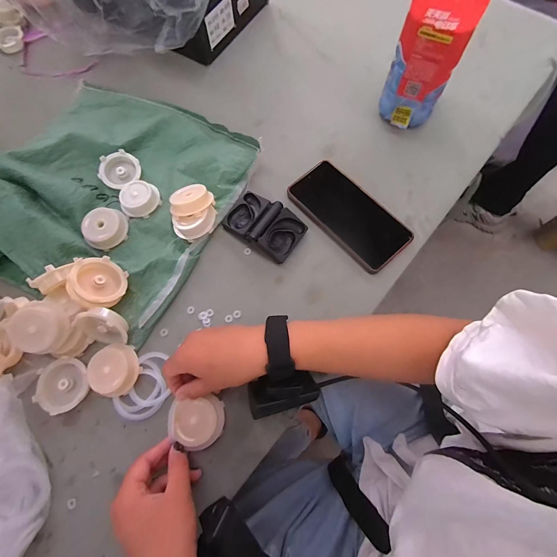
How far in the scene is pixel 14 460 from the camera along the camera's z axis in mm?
294

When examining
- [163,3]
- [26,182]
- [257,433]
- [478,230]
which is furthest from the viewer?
[478,230]

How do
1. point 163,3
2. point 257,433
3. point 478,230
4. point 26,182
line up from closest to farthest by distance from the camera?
1. point 257,433
2. point 26,182
3. point 163,3
4. point 478,230

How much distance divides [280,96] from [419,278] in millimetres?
855

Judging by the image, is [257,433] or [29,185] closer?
[257,433]

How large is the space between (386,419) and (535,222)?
117.1cm

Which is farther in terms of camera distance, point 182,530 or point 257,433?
point 257,433

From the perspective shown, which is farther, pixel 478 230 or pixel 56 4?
pixel 478 230

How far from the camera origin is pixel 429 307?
108.3 centimetres

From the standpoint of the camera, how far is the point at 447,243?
111.2 centimetres

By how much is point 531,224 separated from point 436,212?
1047mm

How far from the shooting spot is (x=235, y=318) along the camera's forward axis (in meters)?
0.36

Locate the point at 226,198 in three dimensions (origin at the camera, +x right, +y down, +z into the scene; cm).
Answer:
(-7.1, -10.9, 39.9)

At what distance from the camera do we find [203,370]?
28.0cm

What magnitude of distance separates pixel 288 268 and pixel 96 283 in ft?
0.76

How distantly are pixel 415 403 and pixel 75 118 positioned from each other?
63.2cm

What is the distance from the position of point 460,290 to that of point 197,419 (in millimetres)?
1126

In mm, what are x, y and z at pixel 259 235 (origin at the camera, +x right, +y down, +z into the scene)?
(-24, -54, 362)

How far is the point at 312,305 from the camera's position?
1.200ft

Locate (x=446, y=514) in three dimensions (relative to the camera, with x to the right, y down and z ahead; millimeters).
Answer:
(127, 179, 221)

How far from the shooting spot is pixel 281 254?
0.37 metres

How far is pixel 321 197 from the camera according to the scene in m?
0.40

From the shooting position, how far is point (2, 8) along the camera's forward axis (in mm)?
517
